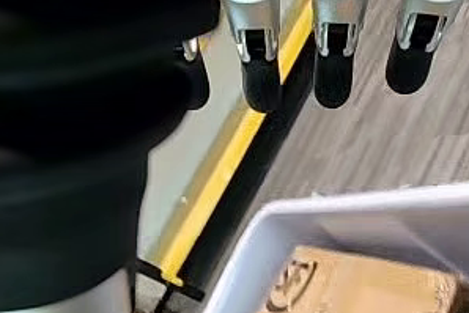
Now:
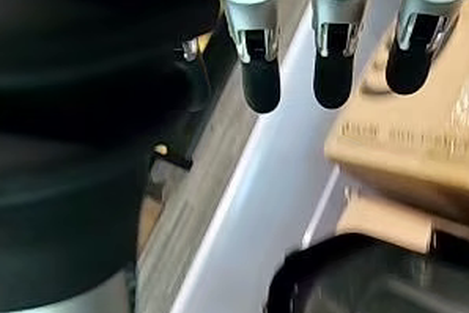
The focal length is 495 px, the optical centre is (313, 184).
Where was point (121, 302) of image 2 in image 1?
on the gripper
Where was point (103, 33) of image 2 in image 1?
on the gripper
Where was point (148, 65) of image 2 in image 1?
on the gripper
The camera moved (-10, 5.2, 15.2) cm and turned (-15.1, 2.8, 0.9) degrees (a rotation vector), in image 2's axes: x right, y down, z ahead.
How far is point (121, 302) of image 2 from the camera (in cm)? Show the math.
Same point in image 1: it moves with the camera, so can't triangulate
Depth ≈ 7.7 cm
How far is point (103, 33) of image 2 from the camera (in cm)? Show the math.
Same point in image 1: it moves with the camera, so can't triangulate
Depth ≈ 5.2 cm
